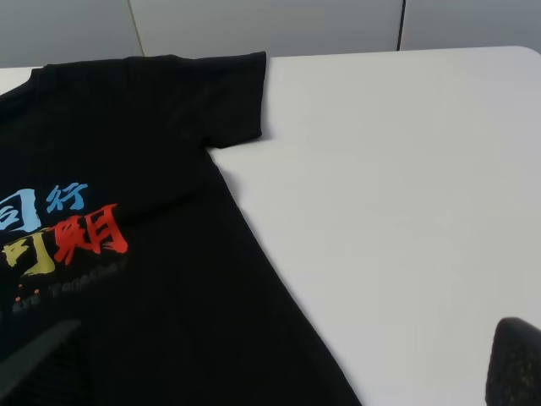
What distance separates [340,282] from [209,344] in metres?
0.118

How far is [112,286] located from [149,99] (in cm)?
26.6

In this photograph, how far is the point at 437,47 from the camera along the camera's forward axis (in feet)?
2.410

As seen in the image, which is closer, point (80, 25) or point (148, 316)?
point (148, 316)

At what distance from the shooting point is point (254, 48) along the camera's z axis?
30.25 inches

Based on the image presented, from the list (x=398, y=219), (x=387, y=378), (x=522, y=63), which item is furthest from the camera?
(x=522, y=63)

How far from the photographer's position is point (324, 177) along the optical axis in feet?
1.669

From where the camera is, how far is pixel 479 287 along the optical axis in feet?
1.352

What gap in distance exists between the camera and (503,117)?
553mm

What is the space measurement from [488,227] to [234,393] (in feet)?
0.862

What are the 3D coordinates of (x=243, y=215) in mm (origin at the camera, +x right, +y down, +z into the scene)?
(-24, 8, 482)

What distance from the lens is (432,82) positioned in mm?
604

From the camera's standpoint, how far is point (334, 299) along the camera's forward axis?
0.412 m

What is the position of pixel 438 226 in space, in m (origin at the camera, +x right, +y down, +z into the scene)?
(0.152, 0.017, 0.458)

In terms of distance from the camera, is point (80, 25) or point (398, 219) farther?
point (80, 25)

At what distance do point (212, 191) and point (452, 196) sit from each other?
0.748 feet

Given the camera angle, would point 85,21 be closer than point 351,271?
No

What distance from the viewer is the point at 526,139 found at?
52.8 centimetres

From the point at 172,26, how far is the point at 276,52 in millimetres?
157

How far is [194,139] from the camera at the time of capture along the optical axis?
556 millimetres

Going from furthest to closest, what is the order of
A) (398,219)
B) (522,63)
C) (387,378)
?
1. (522,63)
2. (398,219)
3. (387,378)

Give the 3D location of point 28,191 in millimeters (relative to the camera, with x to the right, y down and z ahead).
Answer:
(-241, -15, 517)

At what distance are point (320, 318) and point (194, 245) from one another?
0.431 feet
